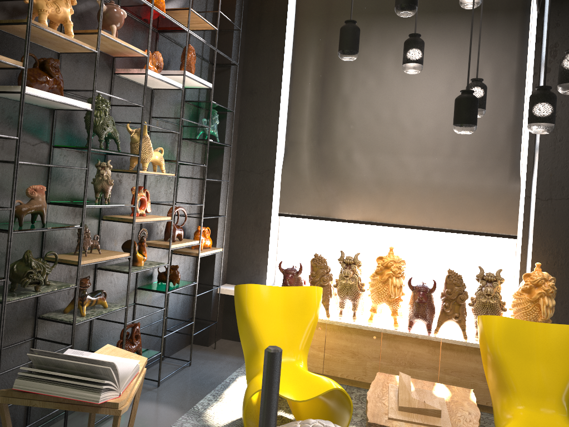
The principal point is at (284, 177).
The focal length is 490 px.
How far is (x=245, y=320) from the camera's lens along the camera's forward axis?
342cm

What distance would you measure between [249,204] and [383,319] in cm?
172

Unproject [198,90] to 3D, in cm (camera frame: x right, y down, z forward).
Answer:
(-80, -81, 458)

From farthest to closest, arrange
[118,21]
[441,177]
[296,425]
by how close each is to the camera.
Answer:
[441,177] → [118,21] → [296,425]

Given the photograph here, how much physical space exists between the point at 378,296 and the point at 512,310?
3.24 ft

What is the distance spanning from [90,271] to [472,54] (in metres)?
3.64

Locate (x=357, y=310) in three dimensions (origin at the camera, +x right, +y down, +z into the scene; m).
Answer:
(0.61, 1.10, 4.07)

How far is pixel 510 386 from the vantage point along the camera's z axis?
296 cm

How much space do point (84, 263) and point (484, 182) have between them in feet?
10.9

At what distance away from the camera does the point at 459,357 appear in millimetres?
3770

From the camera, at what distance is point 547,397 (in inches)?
115

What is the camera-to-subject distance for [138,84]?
368 centimetres

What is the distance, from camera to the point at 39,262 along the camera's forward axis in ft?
8.41

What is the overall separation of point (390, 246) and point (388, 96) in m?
1.45

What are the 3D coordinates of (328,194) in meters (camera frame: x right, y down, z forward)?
(0.43, 0.16, 4.76)

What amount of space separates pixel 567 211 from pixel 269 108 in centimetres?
280

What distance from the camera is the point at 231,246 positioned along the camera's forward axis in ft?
16.5

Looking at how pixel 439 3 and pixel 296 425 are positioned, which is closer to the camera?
pixel 296 425

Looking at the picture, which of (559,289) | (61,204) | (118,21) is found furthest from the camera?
(559,289)

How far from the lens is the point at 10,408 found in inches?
108

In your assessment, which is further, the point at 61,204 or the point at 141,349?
the point at 141,349

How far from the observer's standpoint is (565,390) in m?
2.90

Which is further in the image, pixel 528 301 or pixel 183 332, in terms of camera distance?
pixel 183 332
